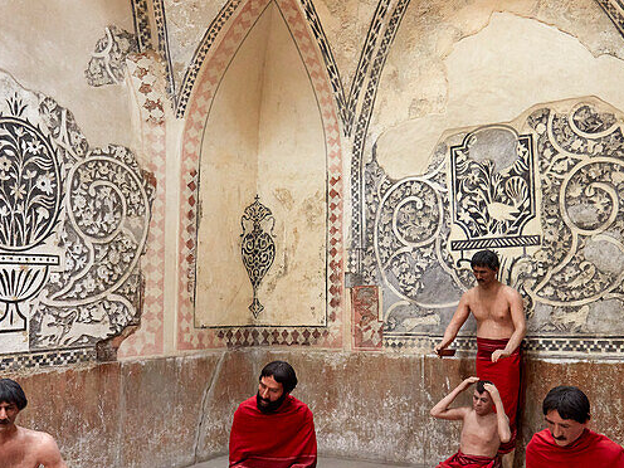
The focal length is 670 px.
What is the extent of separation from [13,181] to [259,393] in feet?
7.27

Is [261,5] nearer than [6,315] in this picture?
No

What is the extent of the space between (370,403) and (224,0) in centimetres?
362

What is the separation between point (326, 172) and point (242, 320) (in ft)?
5.15

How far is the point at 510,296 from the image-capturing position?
464 centimetres

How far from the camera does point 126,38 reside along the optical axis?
5438mm

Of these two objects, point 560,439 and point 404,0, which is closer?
point 560,439

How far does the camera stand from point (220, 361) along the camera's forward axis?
6015 millimetres

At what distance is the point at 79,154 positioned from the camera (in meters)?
5.04

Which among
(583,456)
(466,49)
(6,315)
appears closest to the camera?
(583,456)

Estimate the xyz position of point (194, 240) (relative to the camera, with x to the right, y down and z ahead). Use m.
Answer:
(-0.99, 0.06, 5.91)

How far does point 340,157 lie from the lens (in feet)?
20.0

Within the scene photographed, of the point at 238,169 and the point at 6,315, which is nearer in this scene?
the point at 6,315

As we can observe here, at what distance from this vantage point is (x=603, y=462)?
2682 millimetres

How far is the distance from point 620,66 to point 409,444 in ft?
11.1

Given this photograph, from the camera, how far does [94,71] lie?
5212mm

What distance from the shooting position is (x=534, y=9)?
5.22m

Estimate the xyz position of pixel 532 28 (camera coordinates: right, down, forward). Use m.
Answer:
(1.77, -1.64, 5.22)

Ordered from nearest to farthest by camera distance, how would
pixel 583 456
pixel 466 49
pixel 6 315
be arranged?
pixel 583 456, pixel 6 315, pixel 466 49

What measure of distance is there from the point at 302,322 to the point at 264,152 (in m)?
1.66

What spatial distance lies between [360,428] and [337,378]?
18.5 inches

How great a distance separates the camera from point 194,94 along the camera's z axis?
587 centimetres

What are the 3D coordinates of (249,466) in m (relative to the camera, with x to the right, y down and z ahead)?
(-0.35, 1.34, 3.92)
